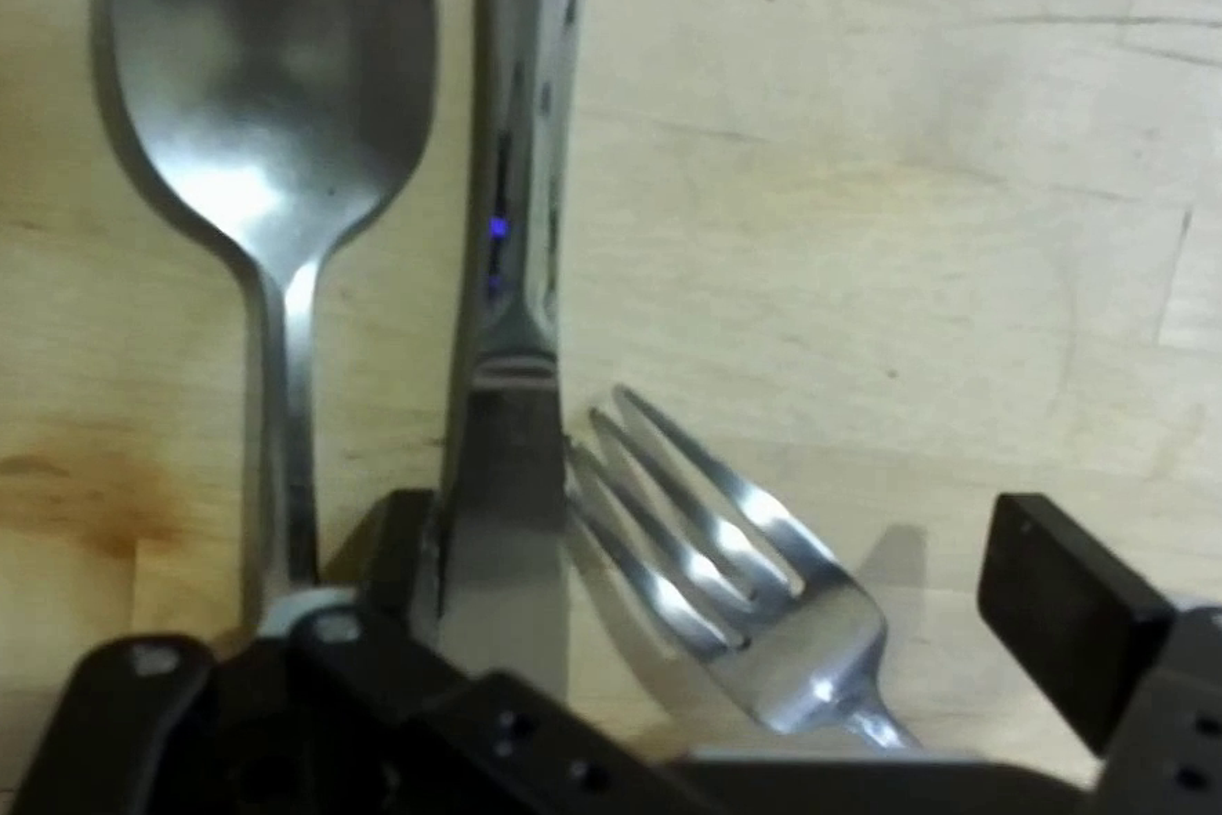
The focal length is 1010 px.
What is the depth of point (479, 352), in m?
0.153
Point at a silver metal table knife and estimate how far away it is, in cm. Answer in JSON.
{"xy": [501, 589], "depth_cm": 16.0}
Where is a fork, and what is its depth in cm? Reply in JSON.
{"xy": [783, 637], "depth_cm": 15.9}
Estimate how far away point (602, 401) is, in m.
0.161
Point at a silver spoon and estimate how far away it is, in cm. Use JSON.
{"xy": [268, 8], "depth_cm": 13.5}
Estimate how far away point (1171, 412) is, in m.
0.180
